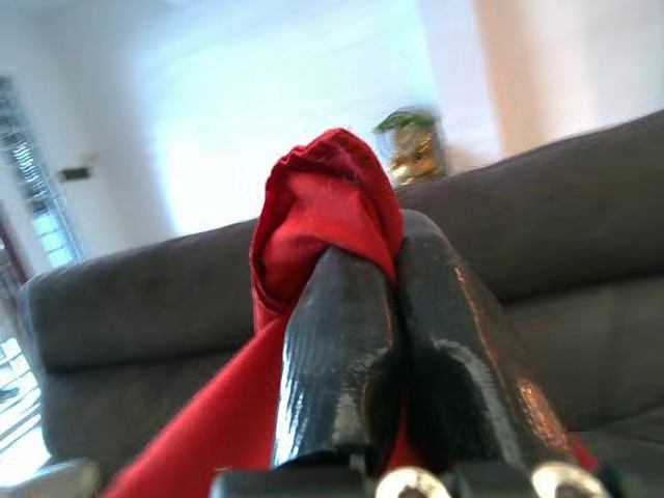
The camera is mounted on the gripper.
What's the z-distance of the surface at x=346, y=251 from the camera? Answer in a sentence.
Answer:
I'd estimate 0.069 metres.
How far into the scene is the surface at x=396, y=285, counting from the camera? Answer in a sentence.
Answer:
I'd estimate 0.065 metres.
Distance of the surface at x=139, y=380 from camera < 1 metre? Answer yes or no.
Answer:
yes
how far away is the surface at x=342, y=174 from the camera in this shot
Answer in a sentence.
Answer:
It's 0.075 metres away.
